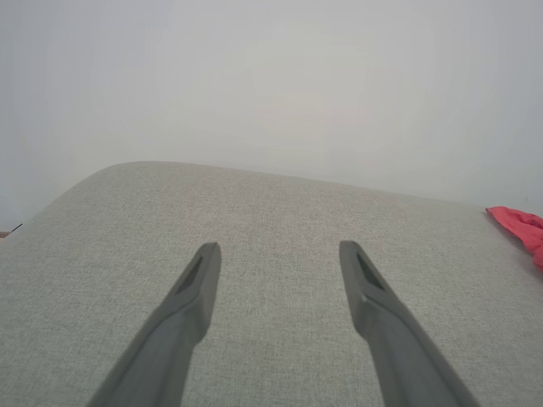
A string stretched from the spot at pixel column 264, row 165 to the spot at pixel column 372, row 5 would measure 36 centimetres.
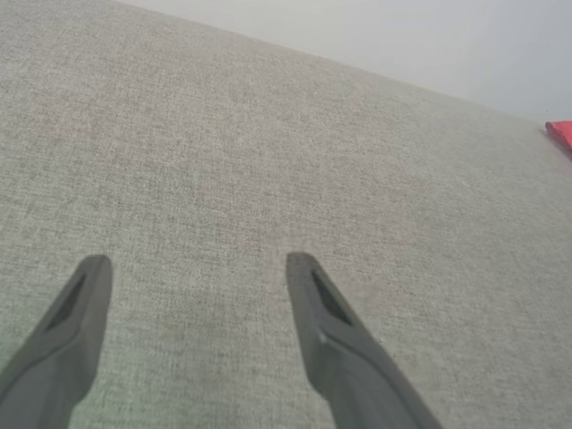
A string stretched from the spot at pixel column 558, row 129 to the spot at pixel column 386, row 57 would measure 26 centimetres.
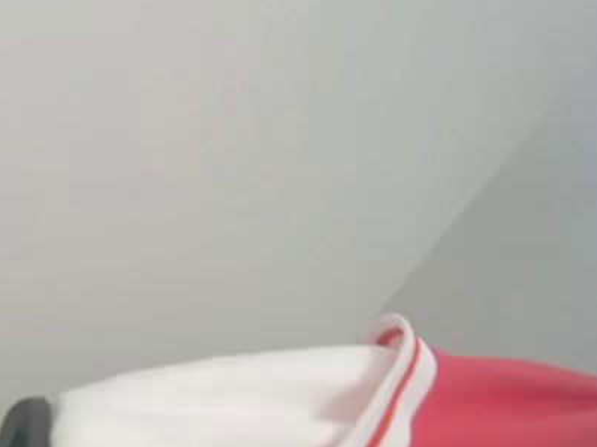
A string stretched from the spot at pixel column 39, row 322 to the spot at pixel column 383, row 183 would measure 29 centimetres.
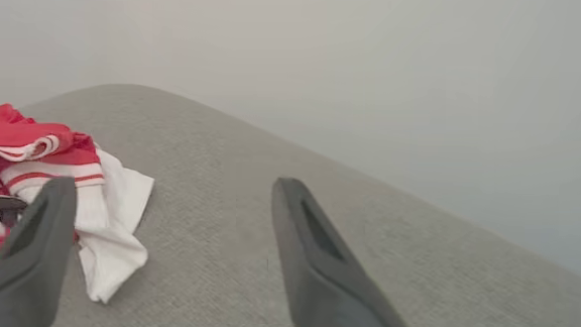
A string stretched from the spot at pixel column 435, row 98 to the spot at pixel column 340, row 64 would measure 11 centimetres.
